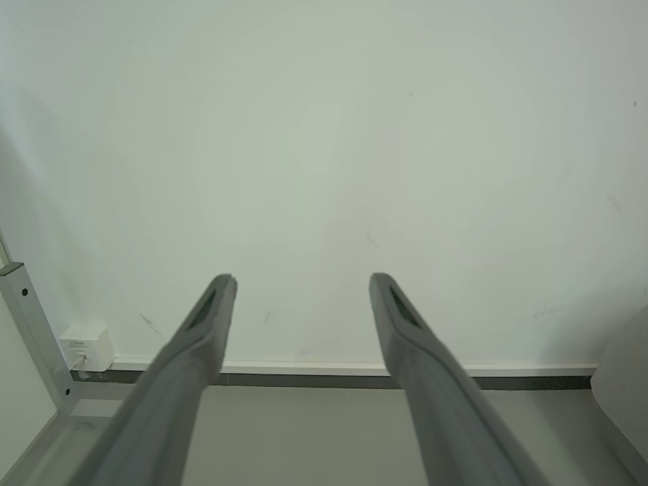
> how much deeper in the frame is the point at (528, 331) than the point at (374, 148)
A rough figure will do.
6 in.
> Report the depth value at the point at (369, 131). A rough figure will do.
22 in.
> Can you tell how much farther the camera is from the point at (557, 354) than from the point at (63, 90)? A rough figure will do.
9 in.
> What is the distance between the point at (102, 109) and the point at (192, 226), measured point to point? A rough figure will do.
10 in.
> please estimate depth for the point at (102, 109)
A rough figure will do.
21 in.
